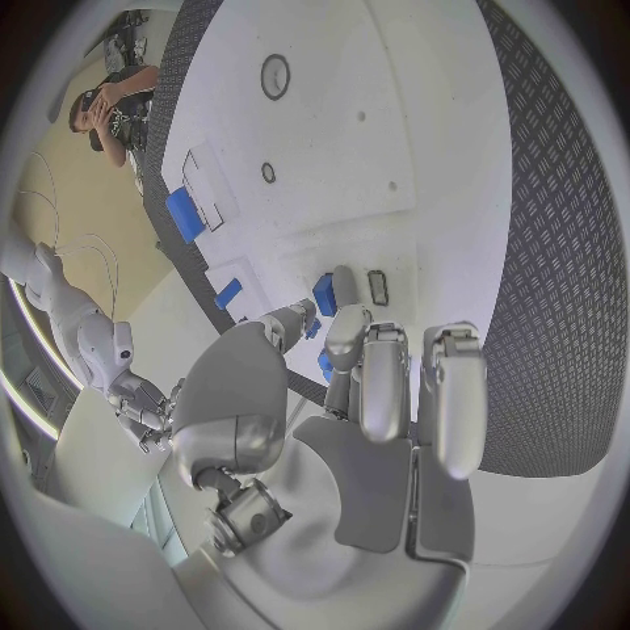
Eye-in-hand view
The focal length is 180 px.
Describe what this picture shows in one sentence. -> A fisheye view from a robot's wrist shows its grey, metallic-looking hand reaching over a white surface with blue blocks and dark outlined shapes, while another robot arm and a person are visible to the left.
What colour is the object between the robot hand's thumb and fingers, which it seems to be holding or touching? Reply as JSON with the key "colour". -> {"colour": "blue"}
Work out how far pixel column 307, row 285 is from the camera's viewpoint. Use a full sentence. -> Pixel column 307, row 285 has a depth from the camera of 158 mm.
